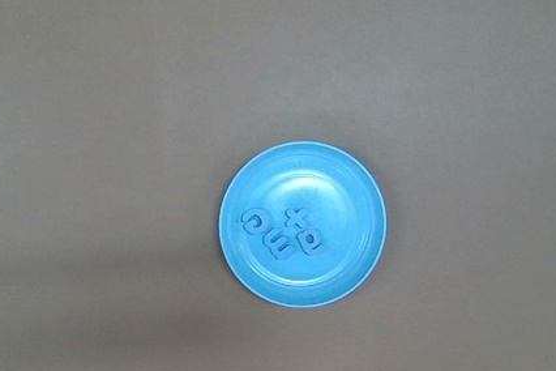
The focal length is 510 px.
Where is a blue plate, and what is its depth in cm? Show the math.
Position in the image: (304, 214)
Edge pixels: (219, 224), (386, 224)
Size in the image = 386 - 219 = 167 px
Physical size ≈ 19.7 cm
Depth = focal length * physical size / size in the image = 510 * 19.7 / 167 = 60.2 cm
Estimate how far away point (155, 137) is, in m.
0.606
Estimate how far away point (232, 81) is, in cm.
59.2
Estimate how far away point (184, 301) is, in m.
0.639
